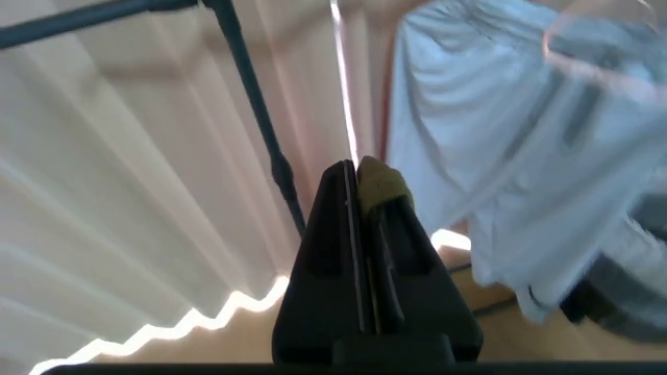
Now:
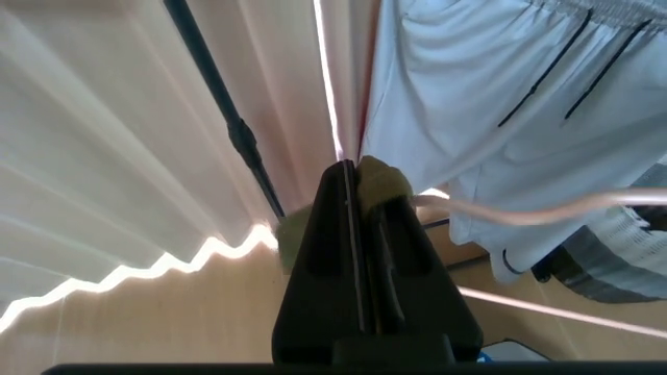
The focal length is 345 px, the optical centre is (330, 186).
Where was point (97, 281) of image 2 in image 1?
[122, 342]
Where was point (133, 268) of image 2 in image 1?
[159, 327]
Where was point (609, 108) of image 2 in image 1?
[601, 130]
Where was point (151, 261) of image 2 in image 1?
[177, 319]
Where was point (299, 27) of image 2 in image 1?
[325, 84]
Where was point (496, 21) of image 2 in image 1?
[492, 66]
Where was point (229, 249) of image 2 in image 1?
[254, 302]
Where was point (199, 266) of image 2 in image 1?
[224, 322]
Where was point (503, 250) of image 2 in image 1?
[528, 286]
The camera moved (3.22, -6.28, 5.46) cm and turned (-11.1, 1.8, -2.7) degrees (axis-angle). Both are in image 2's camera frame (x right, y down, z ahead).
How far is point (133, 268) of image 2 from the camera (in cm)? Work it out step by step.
Same point in image 1: (159, 327)
Lens distortion: small
Corrected for the turn = (159, 327) rotated by (11.1, -1.8, 2.7) degrees = (150, 248)
Shift in y = 248 - 268 = -20 px
Pixels from centre = 248 - 186 = 62 px
Depth = (focal length × move down - pixels from centre × move ahead) / shift = (345 × (-6.28) - 62 × 5.46) / (-20) = (-2166.6 - 338.52) / (-20) = -2505.12 / (-20) = 125.3 cm
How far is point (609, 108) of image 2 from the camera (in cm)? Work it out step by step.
Same point in image 1: (601, 130)
Lens distortion: small
Corrected for the turn = (601, 130) rotated by (11.1, -1.8, 2.7) degrees = (600, 74)
Shift in y = 74 - 108 = -34 px
Pixels from centre = 74 - 186 = -112 px
Depth = (focal length × move down - pixels from centre × move ahead) / shift = (345 × (-6.28) - (-112) × 5.46) / (-34) = (-2166.6 - (-611.52)) / (-34) = -1555.08 / (-34) = 45.7 cm
